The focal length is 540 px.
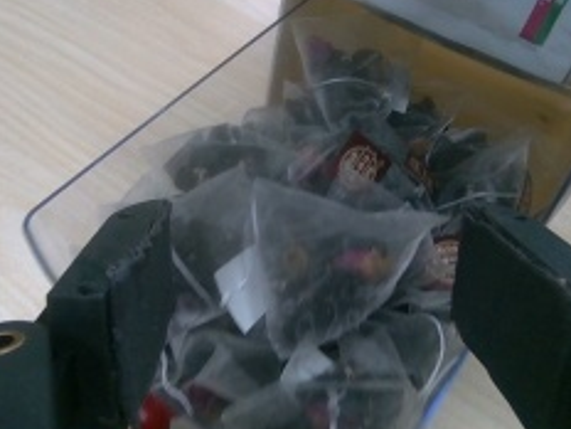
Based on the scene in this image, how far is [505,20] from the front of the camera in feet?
0.505

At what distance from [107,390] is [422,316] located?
12.8 cm

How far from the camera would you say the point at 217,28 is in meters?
0.351

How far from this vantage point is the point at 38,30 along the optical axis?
0.318 metres

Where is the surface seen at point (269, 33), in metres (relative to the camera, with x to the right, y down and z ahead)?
(-0.006, -0.070, 0.205)

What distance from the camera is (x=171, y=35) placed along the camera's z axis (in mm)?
336

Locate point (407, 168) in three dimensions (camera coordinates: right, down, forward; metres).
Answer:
(0.044, -0.017, 0.198)

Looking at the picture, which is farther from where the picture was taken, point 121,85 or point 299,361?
point 121,85

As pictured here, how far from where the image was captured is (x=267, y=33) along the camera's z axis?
8.06 inches

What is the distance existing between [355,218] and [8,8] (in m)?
0.280

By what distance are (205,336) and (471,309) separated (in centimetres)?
7.9

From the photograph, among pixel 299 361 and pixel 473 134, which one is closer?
pixel 299 361

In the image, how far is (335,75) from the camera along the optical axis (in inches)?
7.89

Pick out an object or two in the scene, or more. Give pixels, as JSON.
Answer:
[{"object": "pyramid tea bag", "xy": [323, 262]}]

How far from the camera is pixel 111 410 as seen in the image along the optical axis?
72 mm

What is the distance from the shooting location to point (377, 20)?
0.624 ft

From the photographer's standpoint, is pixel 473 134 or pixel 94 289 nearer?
pixel 94 289

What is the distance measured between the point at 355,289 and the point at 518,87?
91mm
